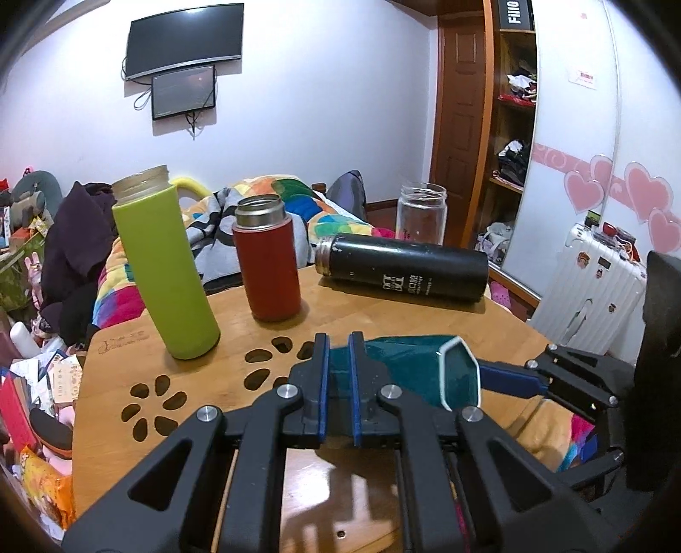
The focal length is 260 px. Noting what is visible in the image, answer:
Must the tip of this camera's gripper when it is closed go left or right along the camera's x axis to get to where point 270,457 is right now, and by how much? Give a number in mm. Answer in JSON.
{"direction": "left", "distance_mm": 18}

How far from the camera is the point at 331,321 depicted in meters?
0.278

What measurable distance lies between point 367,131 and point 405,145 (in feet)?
1.509

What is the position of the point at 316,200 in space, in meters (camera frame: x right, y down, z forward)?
(-0.084, -0.253, 0.867)

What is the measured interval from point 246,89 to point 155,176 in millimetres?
1628

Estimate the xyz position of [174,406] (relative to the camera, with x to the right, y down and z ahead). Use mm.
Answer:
(-147, 116, 175)

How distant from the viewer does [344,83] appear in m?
1.558

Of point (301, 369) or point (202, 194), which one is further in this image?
point (202, 194)

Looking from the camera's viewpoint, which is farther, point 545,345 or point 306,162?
point 306,162

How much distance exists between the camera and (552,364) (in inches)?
4.50

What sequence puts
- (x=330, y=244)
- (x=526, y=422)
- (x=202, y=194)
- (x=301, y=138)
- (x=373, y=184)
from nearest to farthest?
1. (x=526, y=422)
2. (x=330, y=244)
3. (x=202, y=194)
4. (x=301, y=138)
5. (x=373, y=184)

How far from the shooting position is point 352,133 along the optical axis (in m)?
1.823

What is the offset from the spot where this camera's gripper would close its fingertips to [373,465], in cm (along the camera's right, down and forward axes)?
(2.2, 9.6, 1.4)

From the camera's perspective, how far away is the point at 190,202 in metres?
1.447

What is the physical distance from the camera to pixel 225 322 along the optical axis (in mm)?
276

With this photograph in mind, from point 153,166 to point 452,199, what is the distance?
241.0 centimetres

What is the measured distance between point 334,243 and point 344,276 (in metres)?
0.041

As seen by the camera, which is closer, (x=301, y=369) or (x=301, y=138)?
(x=301, y=369)

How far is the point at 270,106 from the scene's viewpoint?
4.645ft

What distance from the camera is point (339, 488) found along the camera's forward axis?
0.130 metres

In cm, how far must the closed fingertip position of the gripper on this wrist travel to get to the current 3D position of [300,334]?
13.8

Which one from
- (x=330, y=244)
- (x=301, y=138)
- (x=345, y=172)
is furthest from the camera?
(x=345, y=172)

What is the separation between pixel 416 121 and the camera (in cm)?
204.7

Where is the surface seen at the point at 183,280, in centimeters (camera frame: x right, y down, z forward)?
(-13.7, 0.5, 19.8)

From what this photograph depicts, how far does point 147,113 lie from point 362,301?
5.567 feet

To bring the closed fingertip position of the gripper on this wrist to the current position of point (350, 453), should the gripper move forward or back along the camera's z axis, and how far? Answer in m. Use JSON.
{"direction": "forward", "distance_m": 0.022}

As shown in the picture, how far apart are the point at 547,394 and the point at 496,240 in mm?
1589
